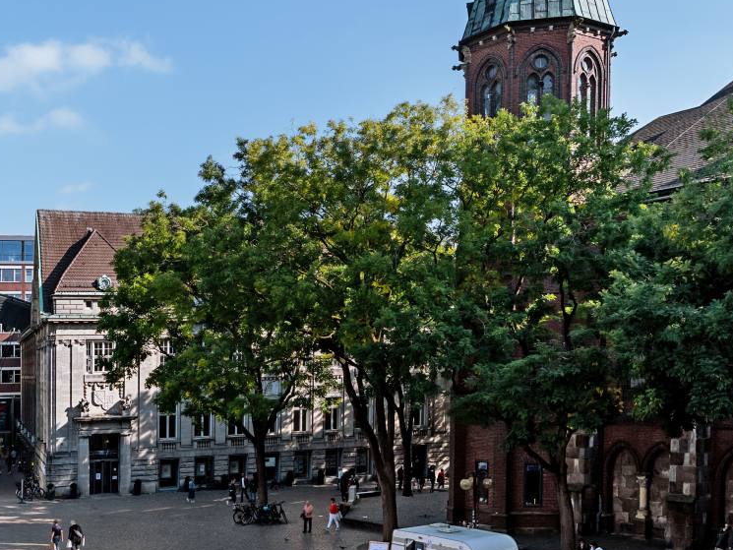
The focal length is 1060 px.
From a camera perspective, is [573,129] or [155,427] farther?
[155,427]

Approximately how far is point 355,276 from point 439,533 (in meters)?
7.30

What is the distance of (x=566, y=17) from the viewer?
54099 mm

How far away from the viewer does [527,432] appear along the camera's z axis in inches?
1145

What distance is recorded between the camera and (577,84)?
55.7 m

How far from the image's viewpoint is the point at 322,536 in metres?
40.9

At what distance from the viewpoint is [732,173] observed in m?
23.8

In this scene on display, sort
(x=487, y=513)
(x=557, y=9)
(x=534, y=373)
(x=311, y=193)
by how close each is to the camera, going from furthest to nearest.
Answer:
(x=557, y=9) → (x=487, y=513) → (x=311, y=193) → (x=534, y=373)

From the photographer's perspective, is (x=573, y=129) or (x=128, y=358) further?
(x=128, y=358)

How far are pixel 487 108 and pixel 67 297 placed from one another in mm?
24719

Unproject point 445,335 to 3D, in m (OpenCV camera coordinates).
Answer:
(1.98, 1.55, 28.37)

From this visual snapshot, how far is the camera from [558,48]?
55.1 m

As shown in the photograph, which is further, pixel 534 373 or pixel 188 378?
pixel 188 378

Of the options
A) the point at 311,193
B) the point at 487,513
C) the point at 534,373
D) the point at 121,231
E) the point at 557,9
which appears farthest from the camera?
the point at 121,231

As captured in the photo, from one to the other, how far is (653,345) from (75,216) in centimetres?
4922

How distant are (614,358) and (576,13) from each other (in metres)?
31.3

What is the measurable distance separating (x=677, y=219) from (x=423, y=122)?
9.47 meters

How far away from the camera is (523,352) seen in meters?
32.8

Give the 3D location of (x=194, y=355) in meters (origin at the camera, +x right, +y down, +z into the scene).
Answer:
(-5.81, 2.71, 35.27)

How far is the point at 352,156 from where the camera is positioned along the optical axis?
107ft

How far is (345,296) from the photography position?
30.5 m

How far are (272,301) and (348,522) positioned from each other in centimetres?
1639

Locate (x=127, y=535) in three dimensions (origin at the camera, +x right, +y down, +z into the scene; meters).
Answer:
(-9.33, 10.14, 40.85)
